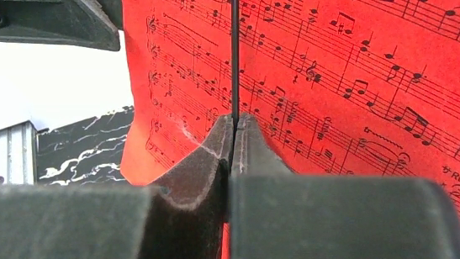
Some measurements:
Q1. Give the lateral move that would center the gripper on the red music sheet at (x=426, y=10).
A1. 5.4 cm right

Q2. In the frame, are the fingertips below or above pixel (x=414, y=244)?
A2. above

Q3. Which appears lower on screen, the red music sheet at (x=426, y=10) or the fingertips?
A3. the fingertips

